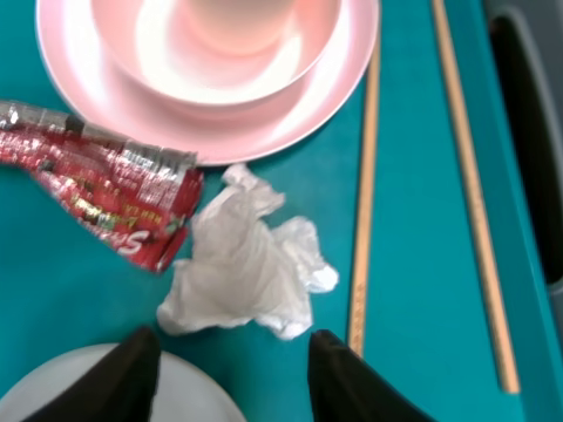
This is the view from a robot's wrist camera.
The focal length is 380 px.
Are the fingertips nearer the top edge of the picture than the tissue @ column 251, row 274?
no
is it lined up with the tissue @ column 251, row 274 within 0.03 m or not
yes
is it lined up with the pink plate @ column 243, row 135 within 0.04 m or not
yes
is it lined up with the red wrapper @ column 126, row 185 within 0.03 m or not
no
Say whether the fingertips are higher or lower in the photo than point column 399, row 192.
lower
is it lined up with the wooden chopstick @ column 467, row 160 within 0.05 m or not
no
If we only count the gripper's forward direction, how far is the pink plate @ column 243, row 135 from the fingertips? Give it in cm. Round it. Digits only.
13
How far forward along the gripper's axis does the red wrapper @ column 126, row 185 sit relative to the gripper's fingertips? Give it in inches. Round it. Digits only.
4
